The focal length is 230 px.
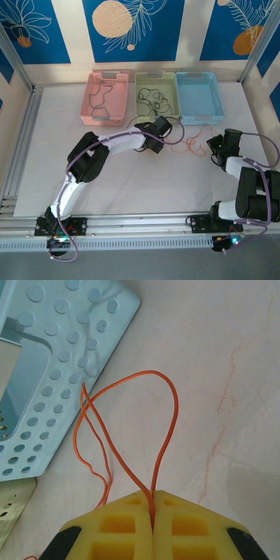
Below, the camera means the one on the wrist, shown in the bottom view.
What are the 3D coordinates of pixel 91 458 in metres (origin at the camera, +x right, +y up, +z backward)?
(-0.040, -0.032, -0.192)

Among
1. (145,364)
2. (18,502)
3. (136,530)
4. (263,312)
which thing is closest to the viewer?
(136,530)

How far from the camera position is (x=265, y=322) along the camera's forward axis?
0.108m

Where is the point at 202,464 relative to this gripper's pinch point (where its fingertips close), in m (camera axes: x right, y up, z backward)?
(0.029, 0.009, -0.032)

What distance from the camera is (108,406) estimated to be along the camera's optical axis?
0.182 metres

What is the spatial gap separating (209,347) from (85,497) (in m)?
0.150

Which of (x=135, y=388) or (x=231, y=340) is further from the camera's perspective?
(x=135, y=388)

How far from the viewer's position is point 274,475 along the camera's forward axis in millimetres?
101

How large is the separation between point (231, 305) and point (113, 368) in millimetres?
95

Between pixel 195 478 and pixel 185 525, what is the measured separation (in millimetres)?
58

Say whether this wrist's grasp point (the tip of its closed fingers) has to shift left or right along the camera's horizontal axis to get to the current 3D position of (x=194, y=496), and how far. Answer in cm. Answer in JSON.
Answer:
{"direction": "right", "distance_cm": 2.5}

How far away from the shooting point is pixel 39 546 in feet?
0.783

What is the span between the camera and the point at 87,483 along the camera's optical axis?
192mm

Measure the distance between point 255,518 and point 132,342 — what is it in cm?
13.6

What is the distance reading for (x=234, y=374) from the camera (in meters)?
0.117

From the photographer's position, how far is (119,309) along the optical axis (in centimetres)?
15.6

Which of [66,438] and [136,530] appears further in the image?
[66,438]

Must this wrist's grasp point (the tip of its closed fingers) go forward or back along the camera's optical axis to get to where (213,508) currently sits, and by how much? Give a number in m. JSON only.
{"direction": "forward", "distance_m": 0.026}

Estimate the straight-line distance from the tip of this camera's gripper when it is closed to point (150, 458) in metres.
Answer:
0.057

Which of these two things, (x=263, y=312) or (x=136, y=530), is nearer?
(x=136, y=530)

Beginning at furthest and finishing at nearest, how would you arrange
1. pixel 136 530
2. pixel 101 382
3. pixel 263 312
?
pixel 101 382, pixel 263 312, pixel 136 530

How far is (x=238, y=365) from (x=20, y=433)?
0.523 feet

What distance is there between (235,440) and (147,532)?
0.239 ft

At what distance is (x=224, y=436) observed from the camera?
4.65 inches

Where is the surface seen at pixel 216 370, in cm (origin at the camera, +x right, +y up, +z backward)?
(4.2, 2.7, -12.4)

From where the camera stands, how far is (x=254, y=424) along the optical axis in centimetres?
10.9

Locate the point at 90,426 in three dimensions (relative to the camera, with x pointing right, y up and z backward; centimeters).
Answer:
(-4.1, -0.5, -19.5)
